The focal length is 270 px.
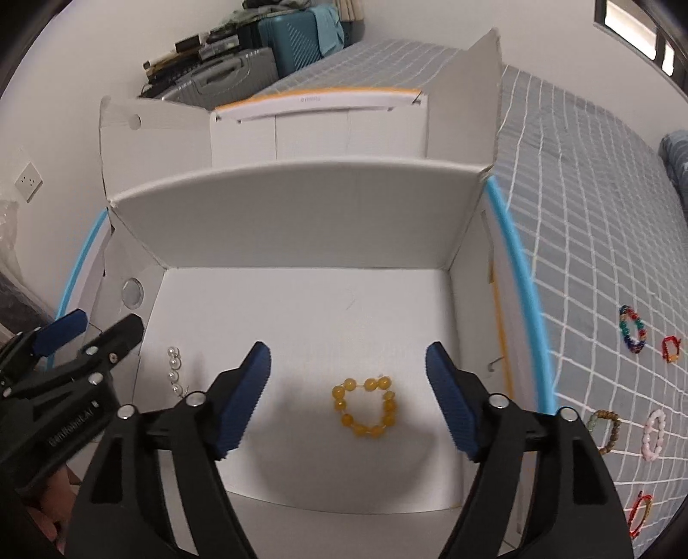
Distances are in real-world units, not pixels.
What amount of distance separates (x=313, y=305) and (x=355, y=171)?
12.4cm

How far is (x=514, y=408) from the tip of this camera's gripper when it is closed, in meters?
0.08

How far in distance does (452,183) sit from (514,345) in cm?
10.9

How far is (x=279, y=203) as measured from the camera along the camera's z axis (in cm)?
18.5

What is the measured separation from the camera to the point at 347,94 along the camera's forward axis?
12.28 inches

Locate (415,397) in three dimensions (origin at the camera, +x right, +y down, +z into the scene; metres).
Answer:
(0.050, 0.092, 0.188)

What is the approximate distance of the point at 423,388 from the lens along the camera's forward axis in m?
0.19

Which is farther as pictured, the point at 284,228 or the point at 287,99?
the point at 287,99

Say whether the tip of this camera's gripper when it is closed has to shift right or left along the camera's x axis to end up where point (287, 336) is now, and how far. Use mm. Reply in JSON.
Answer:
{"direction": "left", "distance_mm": 56}

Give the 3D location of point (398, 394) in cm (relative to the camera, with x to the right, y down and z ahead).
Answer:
(3.7, 8.9, 19.0)

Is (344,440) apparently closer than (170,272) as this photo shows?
Yes

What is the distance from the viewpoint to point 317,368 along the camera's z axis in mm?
205

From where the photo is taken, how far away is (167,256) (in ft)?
0.80

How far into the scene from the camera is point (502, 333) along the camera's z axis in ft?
0.42

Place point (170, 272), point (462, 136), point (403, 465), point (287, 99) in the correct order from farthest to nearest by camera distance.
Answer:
point (287, 99), point (170, 272), point (462, 136), point (403, 465)

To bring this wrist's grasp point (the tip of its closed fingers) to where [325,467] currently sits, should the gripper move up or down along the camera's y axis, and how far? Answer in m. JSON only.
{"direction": "down", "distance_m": 0.105}

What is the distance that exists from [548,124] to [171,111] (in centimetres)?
83.2

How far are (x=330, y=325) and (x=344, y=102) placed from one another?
308 mm

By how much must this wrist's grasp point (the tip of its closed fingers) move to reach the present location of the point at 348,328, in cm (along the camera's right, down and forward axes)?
(-0.4, 0.4, 9.2)

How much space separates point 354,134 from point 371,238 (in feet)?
0.70

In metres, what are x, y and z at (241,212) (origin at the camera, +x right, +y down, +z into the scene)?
(-0.087, -0.054, 0.192)

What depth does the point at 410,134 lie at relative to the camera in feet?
1.09

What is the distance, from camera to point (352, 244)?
22.2cm

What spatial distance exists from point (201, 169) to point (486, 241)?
0.39 metres

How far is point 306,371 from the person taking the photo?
20.4cm

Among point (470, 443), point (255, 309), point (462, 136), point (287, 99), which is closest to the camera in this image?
point (470, 443)

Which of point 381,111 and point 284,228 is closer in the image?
point 284,228
